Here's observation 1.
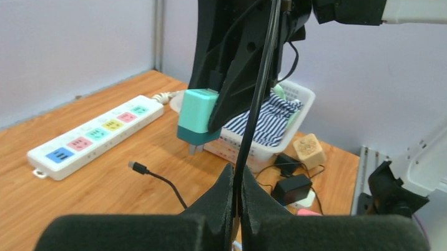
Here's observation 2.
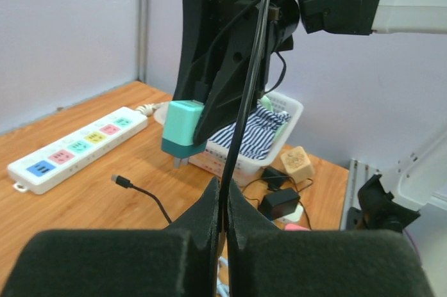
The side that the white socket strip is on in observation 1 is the left.
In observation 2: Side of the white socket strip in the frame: left.
